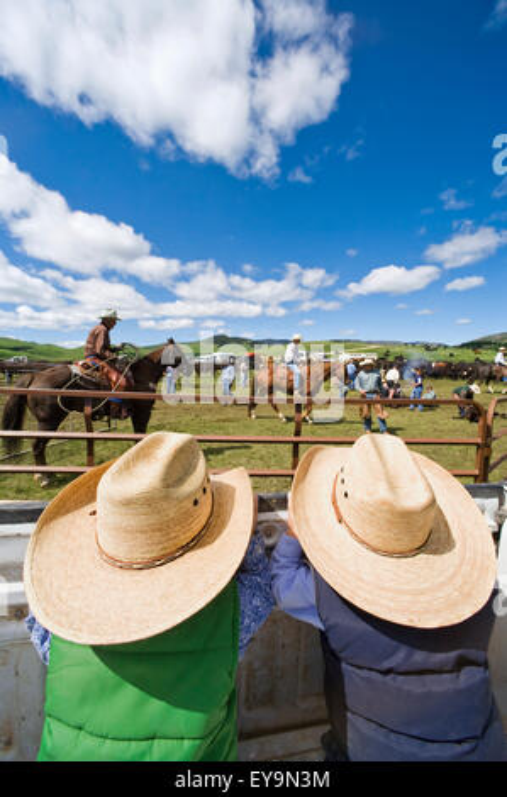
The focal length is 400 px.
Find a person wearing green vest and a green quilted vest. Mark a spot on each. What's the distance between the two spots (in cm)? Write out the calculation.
Person wearing green vest: pixel (146, 606), depth ≈ 73.7 cm
Green quilted vest: pixel (148, 694), depth ≈ 70.1 cm
Difference in the image plane ≈ 13.7 cm
Depth difference = 73.7 - 70.1 = 3.6 cm
Straight-line distance = sqrt(difference in the image plane^2 + depth difference^2) = sqrt(13.7^2 + 3.6^2) = 14.2 cm
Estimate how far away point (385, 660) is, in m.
0.794
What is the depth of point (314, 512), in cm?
100.1
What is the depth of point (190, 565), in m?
0.794
